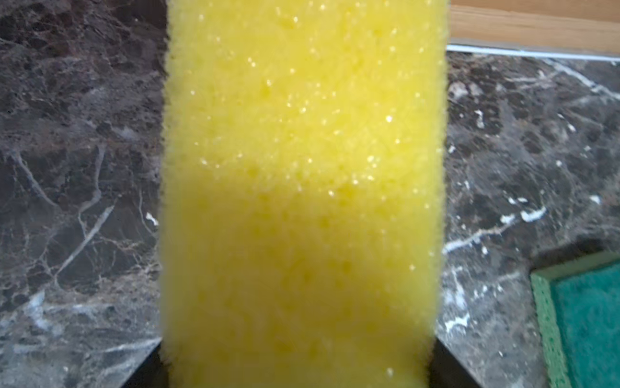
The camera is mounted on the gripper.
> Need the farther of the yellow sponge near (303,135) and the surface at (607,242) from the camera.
the surface at (607,242)
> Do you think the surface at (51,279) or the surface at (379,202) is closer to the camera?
the surface at (379,202)
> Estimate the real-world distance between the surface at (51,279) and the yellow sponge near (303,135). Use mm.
193 mm
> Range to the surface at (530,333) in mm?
251 mm
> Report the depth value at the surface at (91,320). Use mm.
187 mm
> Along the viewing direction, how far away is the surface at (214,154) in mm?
64 mm
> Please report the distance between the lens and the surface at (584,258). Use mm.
256 mm
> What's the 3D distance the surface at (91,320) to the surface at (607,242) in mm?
363 mm
